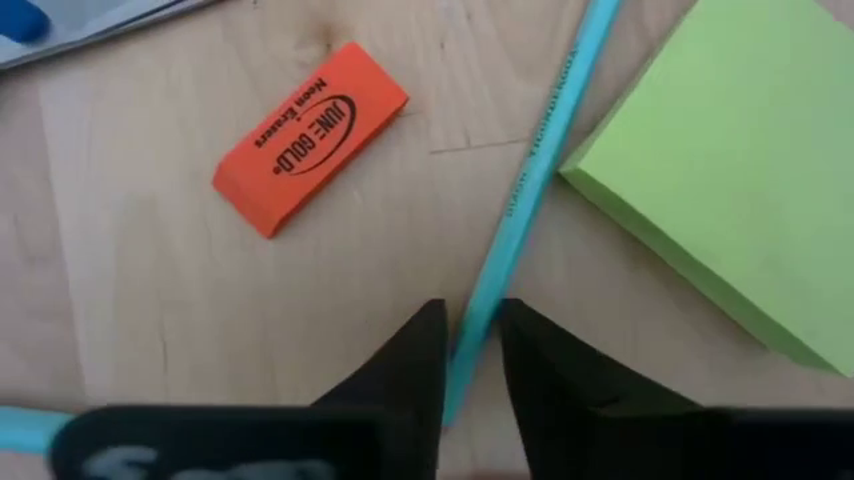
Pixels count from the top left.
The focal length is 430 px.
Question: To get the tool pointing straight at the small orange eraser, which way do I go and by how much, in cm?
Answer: 4.1 to the left, 4.0 up

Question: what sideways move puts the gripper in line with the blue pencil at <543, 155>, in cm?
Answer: 1.7 to the right

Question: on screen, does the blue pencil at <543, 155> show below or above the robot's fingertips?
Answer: above

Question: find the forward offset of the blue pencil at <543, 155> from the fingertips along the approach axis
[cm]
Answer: 0.7

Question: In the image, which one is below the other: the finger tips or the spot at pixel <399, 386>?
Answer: the spot at pixel <399, 386>

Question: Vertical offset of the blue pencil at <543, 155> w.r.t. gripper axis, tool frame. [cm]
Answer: 3.9 up

